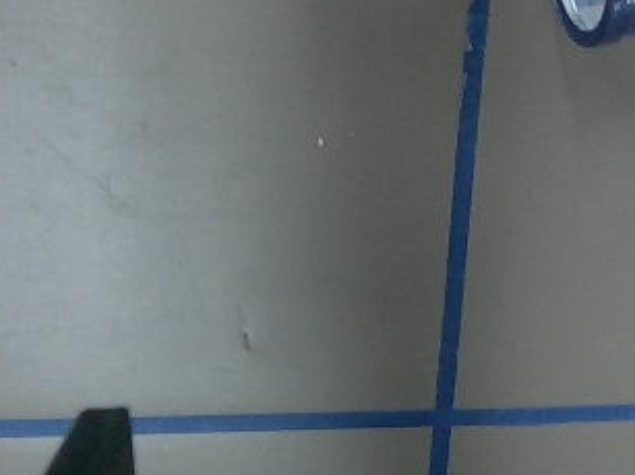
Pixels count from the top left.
### Give me the direct distance from the surface at (329,453) to the surface at (509,343). Report lengths in cm. Digits only.
10.8

### Give me the direct distance from the surface at (598,447) to the surface at (524,112). Report lengths in cm. Digits only.
18.9

### Give me the direct distance from the surface at (522,403) to the surface at (203,387). Report lengths in cm. Digits only.
16.4

### So how far away from us is the surface at (524,112) in this picture (cm)? Digits only.
45.6

